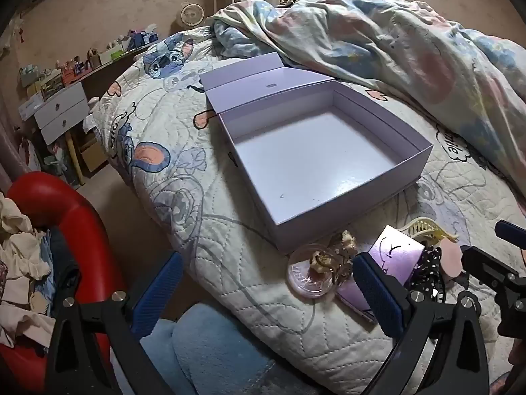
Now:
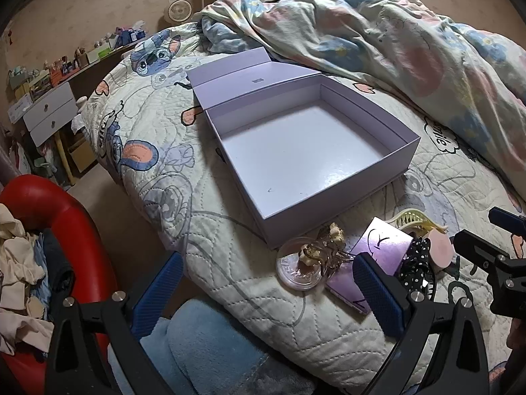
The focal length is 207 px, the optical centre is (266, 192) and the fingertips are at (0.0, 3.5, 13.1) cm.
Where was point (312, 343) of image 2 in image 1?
[320, 351]
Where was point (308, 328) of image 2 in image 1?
[317, 336]
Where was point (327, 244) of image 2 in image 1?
[339, 251]
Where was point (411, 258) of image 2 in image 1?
[422, 267]
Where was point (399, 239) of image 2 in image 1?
[411, 247]
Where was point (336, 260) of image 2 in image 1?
[348, 267]
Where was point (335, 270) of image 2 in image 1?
[346, 278]
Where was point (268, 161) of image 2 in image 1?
[281, 167]
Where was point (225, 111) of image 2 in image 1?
[238, 115]
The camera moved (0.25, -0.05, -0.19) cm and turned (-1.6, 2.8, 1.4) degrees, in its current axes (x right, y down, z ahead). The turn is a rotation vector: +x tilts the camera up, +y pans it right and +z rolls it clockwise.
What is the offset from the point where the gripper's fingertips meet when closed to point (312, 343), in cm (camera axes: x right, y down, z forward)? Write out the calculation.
Match in image 1: (320, 351)
Lens distortion: too large to triangulate
Depth by eye ≈ 14.5 cm
Right of the camera ≈ 4.2 cm
Down from the camera ≈ 13.4 cm
From the fingertips = (right, down, depth) − fingertips = (4.2, 13.4, 14.5) − (0.0, 3.5, 13.1) = (4.2, 9.9, 1.4) cm
Would the fingertips close on that exact spot? no
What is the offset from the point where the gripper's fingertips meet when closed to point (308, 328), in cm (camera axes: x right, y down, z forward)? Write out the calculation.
Match in image 1: (317, 336)
Lens distortion: too large to triangulate
Depth by eye ≈ 15.2 cm
Right of the camera ≈ 3.8 cm
Down from the camera ≈ 12.0 cm
From the fingertips = (right, down, depth) − fingertips = (3.8, 12.0, 15.2) − (0.0, 3.5, 13.1) = (3.8, 8.5, 2.1) cm
Would the fingertips close on that exact spot? no
